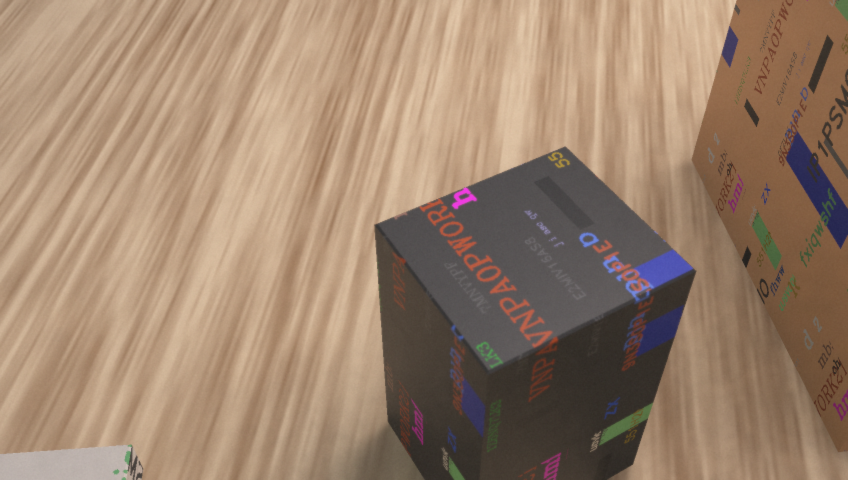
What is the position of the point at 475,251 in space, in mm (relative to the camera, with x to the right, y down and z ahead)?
(16, 4, 275)

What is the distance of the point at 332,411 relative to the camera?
374mm

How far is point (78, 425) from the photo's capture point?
0.37 meters

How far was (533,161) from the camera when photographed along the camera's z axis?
303 millimetres

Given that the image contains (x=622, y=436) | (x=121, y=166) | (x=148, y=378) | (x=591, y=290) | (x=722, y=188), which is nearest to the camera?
(x=591, y=290)

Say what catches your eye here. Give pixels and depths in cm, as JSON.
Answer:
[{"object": "box", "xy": [526, 325], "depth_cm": 25.5}]

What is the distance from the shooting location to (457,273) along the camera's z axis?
0.27m

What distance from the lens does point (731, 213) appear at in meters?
0.44

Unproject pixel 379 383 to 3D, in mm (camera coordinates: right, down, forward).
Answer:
(-19, 62, 383)

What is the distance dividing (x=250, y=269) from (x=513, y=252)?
19.0 cm

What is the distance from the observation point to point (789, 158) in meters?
0.37

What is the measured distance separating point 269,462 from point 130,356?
0.09 metres

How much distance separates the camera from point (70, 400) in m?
0.38

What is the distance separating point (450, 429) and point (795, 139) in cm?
19.2

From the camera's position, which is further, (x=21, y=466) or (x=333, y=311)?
(x=333, y=311)

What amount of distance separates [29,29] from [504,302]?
44.1 centimetres

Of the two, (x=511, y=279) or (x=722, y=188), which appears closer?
(x=511, y=279)

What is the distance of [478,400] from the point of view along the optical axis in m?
0.26
